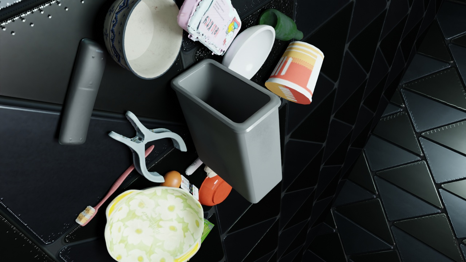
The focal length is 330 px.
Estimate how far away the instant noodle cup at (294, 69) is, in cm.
84.7
